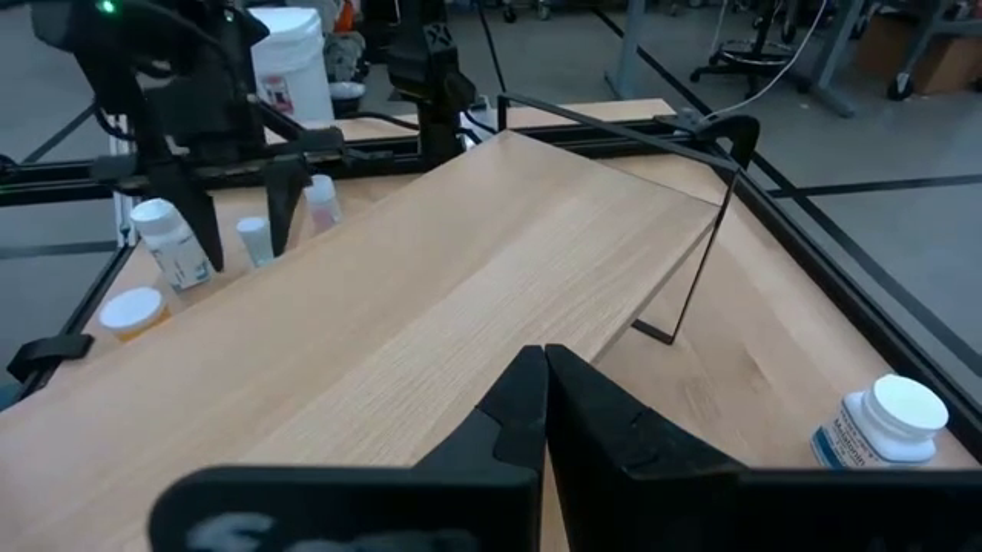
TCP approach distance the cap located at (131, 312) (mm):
258
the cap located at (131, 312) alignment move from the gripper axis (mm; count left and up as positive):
[+298, -106]
